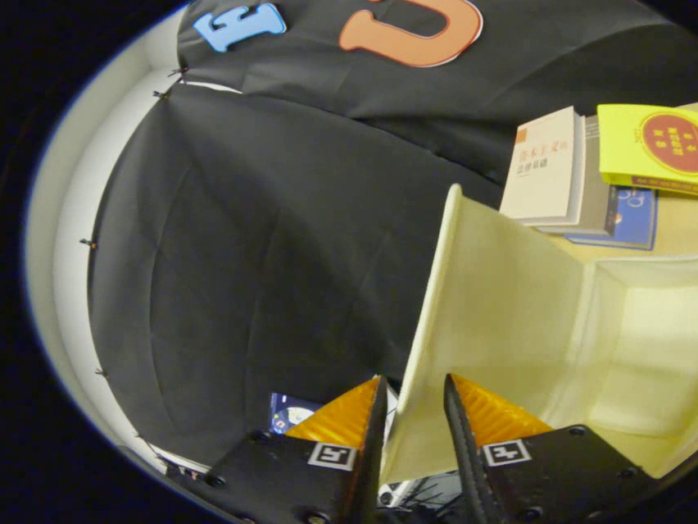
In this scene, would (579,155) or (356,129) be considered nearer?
(579,155)

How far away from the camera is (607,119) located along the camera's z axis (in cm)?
20.1

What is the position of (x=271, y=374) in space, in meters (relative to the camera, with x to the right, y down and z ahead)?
(-0.286, 0.421, 0.790)

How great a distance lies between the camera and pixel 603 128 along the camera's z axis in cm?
21.2

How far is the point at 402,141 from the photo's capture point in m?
0.748

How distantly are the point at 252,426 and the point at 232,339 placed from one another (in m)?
0.455

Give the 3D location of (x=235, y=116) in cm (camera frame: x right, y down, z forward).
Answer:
(-44.0, -55.4, 71.5)

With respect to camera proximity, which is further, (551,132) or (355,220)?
(355,220)

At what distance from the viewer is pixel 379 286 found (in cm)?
79.8

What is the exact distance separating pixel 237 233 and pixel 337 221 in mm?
312

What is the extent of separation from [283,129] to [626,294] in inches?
38.11

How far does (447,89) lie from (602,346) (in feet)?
2.238

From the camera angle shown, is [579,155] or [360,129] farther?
[360,129]

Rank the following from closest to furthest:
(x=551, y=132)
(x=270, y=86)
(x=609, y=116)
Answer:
(x=609, y=116) < (x=551, y=132) < (x=270, y=86)

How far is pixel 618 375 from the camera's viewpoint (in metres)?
0.179

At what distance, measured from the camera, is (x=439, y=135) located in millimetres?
673

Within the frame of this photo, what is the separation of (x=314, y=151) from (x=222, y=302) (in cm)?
59.6

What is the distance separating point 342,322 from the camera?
0.802m

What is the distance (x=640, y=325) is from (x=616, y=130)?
354 millimetres

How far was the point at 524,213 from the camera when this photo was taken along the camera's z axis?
37.0cm

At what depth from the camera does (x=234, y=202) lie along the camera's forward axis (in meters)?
0.748

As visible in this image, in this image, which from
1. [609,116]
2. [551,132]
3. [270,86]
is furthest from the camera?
[270,86]

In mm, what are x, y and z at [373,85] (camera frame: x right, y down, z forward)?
(23, -545, 562)
